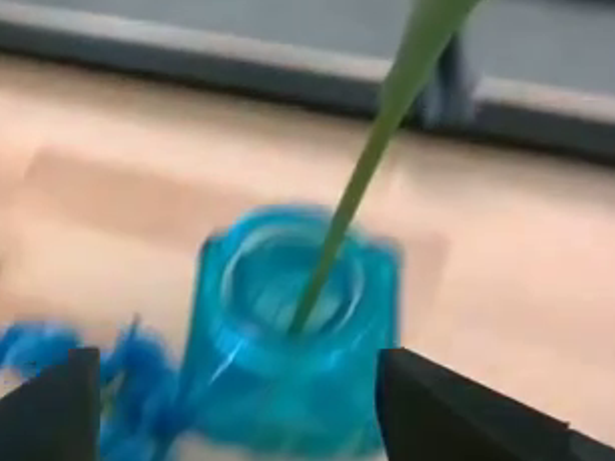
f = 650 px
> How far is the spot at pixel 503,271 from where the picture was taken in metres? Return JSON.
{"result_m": 0.309}
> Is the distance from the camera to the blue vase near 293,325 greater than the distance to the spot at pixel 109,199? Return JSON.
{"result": false}
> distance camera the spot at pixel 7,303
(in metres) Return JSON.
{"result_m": 0.301}
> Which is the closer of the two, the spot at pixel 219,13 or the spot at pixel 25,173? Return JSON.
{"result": "spot at pixel 25,173"}
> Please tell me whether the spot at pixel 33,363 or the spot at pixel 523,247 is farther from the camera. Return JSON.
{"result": "spot at pixel 523,247"}
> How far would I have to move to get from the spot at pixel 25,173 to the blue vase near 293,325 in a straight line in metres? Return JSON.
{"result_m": 0.232}
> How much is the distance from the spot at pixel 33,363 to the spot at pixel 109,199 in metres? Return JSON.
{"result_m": 0.128}
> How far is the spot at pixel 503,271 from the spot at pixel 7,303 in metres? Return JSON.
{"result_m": 0.235}
